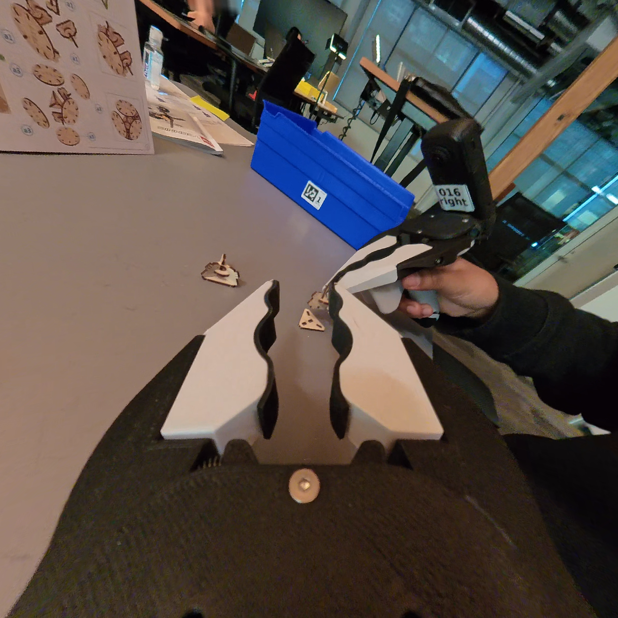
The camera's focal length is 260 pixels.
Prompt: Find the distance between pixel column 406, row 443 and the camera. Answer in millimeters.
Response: 62 millimeters

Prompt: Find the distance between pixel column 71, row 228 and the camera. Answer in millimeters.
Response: 195 millimeters

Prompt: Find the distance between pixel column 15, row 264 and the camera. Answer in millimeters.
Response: 157 millimeters

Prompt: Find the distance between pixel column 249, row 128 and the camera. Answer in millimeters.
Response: 2124 millimeters

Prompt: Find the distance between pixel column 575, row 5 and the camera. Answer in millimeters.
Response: 2887 millimeters

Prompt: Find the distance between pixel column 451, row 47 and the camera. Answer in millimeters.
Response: 4848 millimeters

